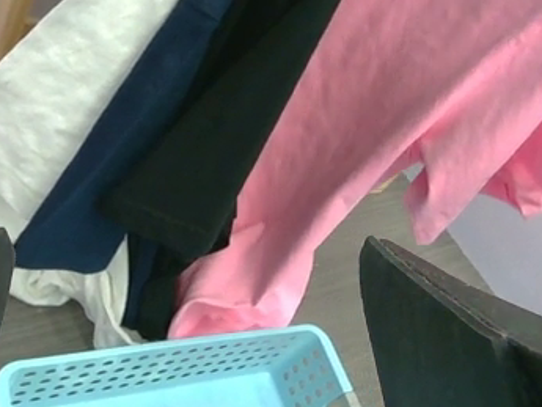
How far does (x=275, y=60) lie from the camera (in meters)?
0.285

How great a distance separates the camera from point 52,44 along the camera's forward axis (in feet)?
0.919

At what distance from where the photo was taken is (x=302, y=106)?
49.8 cm

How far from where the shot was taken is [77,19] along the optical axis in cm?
27.1

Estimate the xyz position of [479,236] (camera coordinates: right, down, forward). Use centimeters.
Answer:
(31.0, 4.8, 97.1)

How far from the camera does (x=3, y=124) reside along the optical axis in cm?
31.5

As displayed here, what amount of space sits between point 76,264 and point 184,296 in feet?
0.521

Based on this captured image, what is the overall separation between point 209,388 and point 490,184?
0.983 feet

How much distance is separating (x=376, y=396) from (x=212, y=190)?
421 millimetres

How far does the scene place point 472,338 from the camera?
3.75 inches

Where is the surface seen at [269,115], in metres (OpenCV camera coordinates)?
(-0.001, -0.044, 0.307)

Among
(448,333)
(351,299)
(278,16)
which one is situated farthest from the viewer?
(351,299)

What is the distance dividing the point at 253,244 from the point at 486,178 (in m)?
0.206

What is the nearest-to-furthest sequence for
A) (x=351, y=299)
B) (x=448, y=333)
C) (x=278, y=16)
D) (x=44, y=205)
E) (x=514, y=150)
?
(x=448, y=333), (x=278, y=16), (x=44, y=205), (x=514, y=150), (x=351, y=299)

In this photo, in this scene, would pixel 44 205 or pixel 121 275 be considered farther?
pixel 121 275

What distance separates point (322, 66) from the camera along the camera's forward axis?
48.1 centimetres

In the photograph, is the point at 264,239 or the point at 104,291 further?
the point at 264,239

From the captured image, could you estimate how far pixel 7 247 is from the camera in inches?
5.56

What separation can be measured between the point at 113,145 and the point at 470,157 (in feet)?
0.801

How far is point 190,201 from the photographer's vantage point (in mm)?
337

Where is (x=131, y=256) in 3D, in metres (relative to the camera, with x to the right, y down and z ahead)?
(-0.114, 0.044, 0.494)

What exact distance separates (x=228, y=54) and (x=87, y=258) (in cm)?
16.4
